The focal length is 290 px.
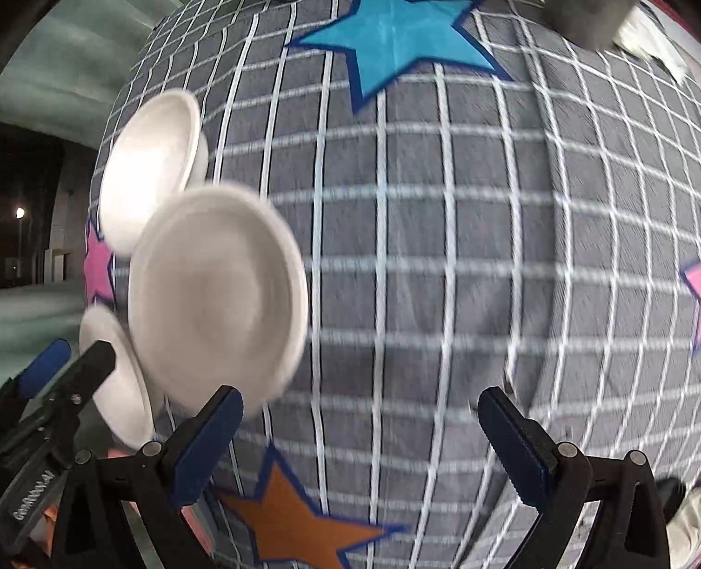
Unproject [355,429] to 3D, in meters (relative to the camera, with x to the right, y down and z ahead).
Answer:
(0.003, 0.089, 0.161)

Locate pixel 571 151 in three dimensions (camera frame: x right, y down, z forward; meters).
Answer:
(0.130, -0.082, 0.119)

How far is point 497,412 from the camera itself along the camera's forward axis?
0.267ft

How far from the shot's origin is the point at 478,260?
0.458 feet

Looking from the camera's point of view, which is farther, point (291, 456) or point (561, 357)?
point (291, 456)

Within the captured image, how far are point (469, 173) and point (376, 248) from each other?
0.067m

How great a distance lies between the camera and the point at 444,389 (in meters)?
0.146

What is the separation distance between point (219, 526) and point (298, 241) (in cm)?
31.9

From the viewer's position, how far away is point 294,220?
165mm

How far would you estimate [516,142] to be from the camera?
0.130 metres

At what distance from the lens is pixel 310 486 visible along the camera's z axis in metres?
0.172

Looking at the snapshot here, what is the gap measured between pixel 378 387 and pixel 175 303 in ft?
0.458

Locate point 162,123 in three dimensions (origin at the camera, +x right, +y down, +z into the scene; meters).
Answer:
(-0.149, -0.130, 0.163)

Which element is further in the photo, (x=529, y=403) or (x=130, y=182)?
(x=130, y=182)

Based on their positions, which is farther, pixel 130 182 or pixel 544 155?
pixel 130 182

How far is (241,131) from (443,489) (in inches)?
11.11

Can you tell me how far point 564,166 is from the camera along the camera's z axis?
0.121m

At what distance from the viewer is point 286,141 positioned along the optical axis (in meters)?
0.165

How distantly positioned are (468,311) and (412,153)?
3.63 inches

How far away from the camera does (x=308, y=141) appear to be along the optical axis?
161 mm

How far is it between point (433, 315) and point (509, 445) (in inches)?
3.33
